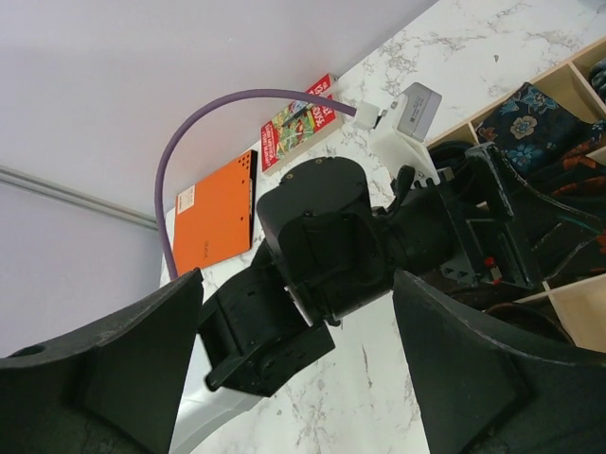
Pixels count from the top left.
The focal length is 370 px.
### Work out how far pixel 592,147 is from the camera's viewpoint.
33.5 centimetres

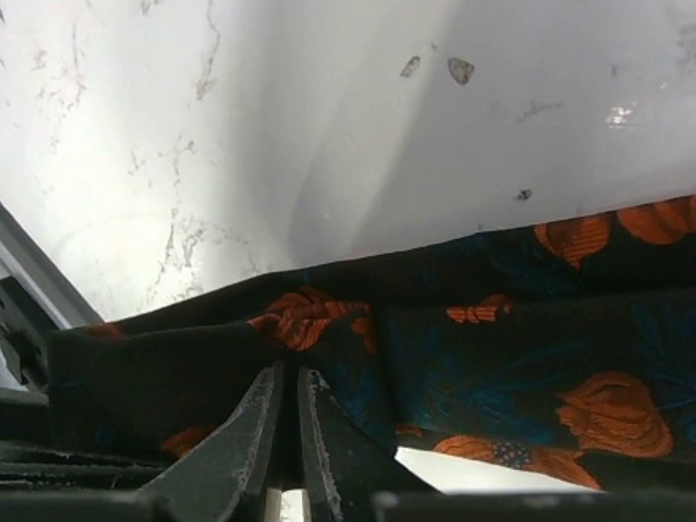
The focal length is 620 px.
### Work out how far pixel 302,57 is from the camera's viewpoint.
15.0 centimetres

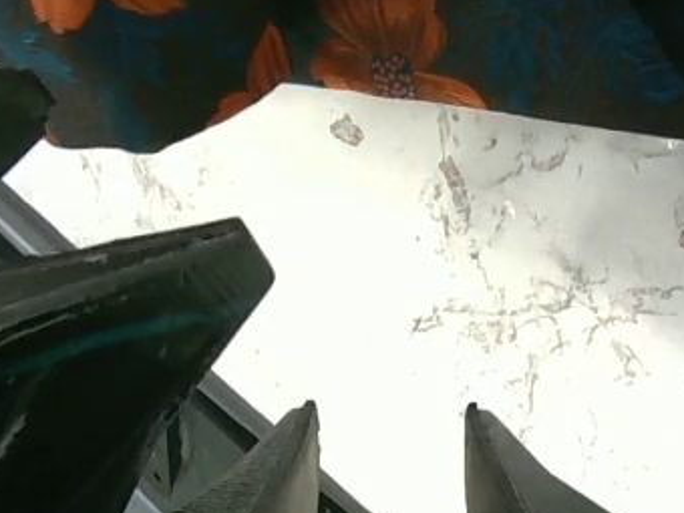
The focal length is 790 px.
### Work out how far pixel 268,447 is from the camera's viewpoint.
12.1 centimetres

